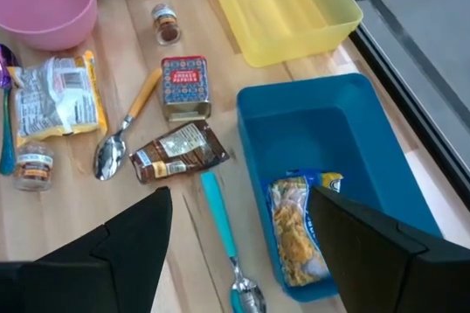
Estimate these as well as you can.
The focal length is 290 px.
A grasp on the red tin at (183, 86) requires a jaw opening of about 6.4 centimeters.
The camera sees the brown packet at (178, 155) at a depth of 38.1 centimeters.
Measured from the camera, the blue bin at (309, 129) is 42.3 centimeters away.
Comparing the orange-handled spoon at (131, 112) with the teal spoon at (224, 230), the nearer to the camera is the teal spoon.
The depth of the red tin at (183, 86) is 39.1 centimeters.
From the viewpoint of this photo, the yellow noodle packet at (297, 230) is 33.4 centimeters away.
